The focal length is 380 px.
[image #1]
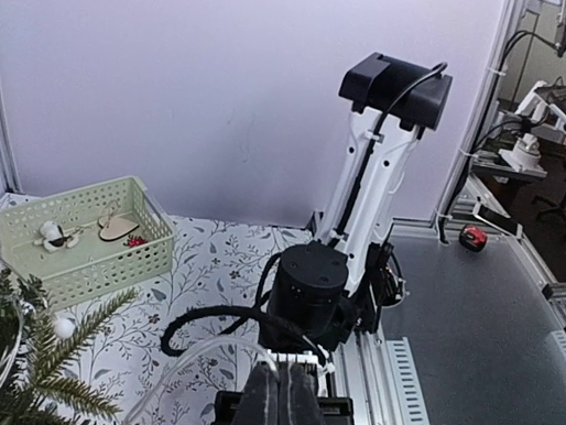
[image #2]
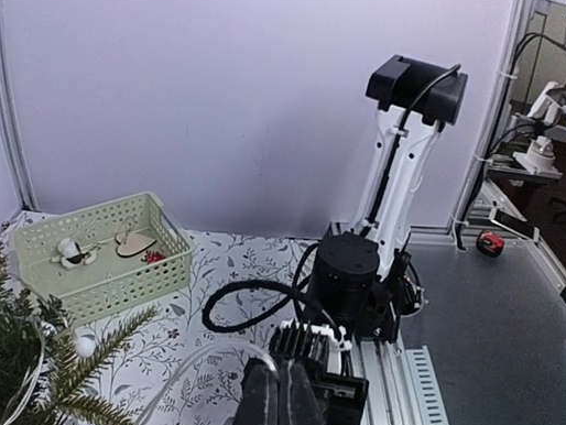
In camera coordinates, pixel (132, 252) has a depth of 0.667 metres.
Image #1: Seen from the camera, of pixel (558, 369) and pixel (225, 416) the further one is pixel (558, 369).
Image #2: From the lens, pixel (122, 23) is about 0.578 metres away.
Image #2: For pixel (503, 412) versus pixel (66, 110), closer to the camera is pixel (503, 412).
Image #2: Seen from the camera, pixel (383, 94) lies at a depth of 0.342 metres.
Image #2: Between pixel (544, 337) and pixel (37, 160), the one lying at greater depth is pixel (37, 160).
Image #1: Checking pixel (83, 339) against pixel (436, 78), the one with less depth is pixel (83, 339).
